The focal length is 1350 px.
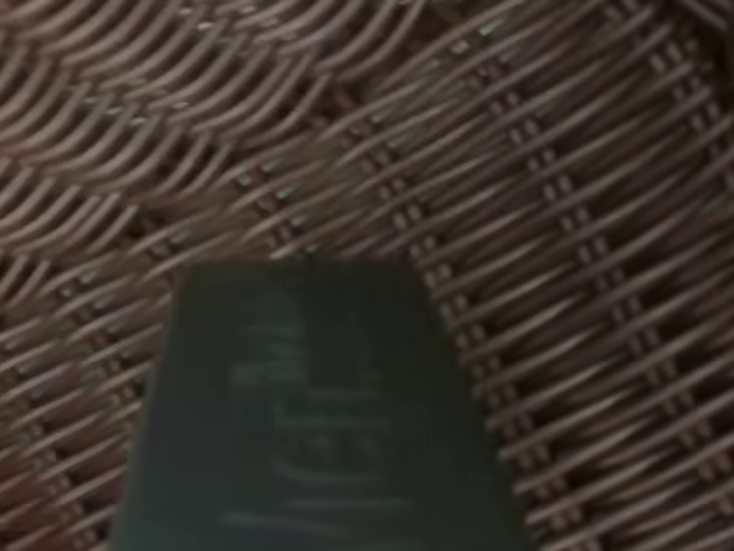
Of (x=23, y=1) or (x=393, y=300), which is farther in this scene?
(x=23, y=1)

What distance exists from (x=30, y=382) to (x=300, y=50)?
3.14 inches

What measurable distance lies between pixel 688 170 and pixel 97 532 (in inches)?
4.66

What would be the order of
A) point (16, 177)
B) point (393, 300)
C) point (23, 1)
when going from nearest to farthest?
point (393, 300) → point (23, 1) → point (16, 177)

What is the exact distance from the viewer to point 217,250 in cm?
23.4

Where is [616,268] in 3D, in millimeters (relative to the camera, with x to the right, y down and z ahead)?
(39, -1, 214)

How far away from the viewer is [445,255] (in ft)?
0.73

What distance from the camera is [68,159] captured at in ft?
0.71

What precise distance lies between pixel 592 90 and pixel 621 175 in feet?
0.05

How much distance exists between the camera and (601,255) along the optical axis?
215 millimetres

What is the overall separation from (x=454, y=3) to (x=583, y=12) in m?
0.02

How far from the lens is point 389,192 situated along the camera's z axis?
225mm

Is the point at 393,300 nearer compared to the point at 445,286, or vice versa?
the point at 393,300

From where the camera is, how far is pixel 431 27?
223 millimetres

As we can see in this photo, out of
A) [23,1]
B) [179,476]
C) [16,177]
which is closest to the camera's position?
[179,476]

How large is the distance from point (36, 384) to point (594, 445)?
0.10 metres

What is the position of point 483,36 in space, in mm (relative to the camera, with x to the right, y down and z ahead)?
(18, -38, 221)

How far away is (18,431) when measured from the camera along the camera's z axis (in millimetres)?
245

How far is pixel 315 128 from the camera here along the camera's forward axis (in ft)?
0.75

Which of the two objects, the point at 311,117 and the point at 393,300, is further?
the point at 311,117

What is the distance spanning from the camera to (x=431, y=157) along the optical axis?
8.80 inches

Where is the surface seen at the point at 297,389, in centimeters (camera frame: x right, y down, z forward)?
(-0.6, 1.1, 12.7)

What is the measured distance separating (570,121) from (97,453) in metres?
0.10
